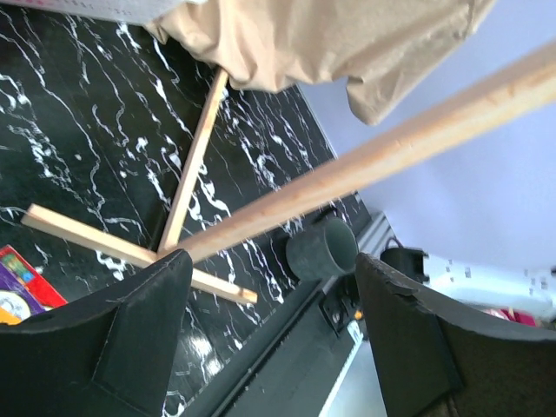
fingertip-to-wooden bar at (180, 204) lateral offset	Left: 113 mm
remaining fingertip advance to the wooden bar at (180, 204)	175 mm
